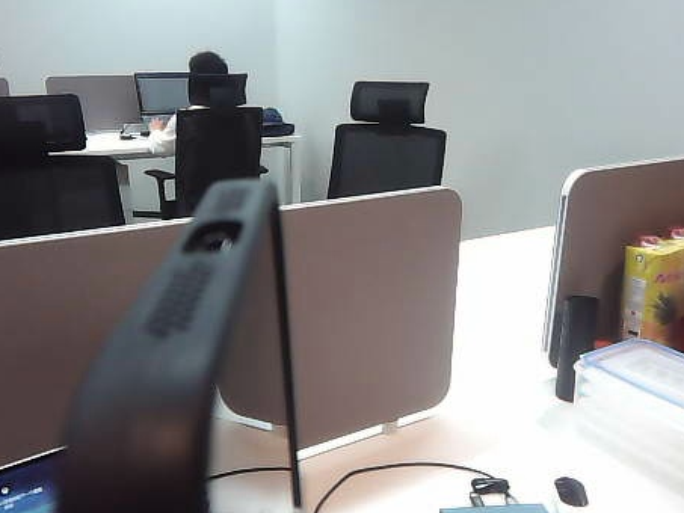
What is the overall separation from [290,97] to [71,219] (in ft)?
10.606

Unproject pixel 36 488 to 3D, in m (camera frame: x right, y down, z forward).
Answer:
(-0.261, 0.198, 0.575)

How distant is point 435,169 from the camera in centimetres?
262.3

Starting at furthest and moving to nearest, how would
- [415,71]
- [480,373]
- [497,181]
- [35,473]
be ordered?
[415,71], [497,181], [480,373], [35,473]

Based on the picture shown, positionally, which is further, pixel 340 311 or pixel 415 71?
pixel 415 71

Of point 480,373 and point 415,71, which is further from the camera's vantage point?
point 415,71

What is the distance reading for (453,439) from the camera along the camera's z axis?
38.12 inches

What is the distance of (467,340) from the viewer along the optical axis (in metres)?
1.305

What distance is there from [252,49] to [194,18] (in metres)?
0.475

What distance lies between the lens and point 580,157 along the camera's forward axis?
2885mm

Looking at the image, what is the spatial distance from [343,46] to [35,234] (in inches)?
111.51

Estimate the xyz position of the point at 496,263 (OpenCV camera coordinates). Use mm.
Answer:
(399, 18, 1790)

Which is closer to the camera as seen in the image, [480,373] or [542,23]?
[480,373]

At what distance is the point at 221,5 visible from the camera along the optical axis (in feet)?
15.775

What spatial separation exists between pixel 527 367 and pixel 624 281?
0.216 meters

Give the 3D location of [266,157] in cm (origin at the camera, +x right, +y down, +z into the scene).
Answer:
(-51.1, -66.8, 463.3)

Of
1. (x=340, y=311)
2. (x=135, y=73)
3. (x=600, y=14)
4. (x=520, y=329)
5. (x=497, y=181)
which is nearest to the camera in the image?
(x=340, y=311)

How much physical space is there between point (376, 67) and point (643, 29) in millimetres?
1767

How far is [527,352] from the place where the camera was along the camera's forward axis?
1.253m

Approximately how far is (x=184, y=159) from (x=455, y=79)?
4.613ft

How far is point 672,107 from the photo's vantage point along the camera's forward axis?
2.507 m

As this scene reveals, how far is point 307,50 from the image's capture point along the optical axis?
4.741 m

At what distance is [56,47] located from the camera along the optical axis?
14.095 feet
